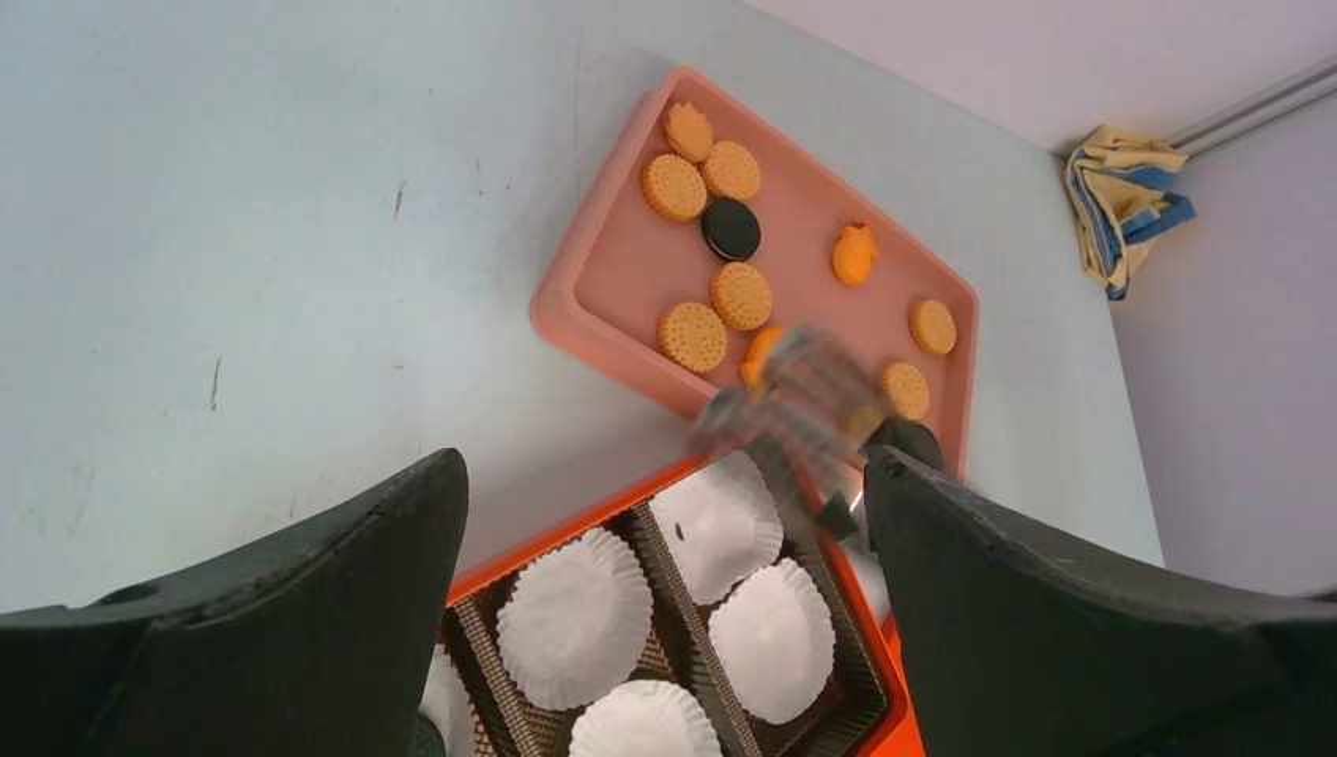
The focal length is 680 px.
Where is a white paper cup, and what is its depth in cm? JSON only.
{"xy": [647, 721], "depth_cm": 37.3}
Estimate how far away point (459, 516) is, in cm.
14.2
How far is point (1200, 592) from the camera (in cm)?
7.1
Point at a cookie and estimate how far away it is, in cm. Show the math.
Location: (730, 172)
Endpoints: (706, 159), (760, 186)
Span in the image = √((760 - 706)² + (186 - 159)²) = 60 px
Actual span ≈ 4.5 cm
Depth = focal length × actual span / span in the image = 680 × 4.5 / 60 = 51.0 cm
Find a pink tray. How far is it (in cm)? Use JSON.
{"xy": [633, 264], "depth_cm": 44.1}
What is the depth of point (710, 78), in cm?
54.2
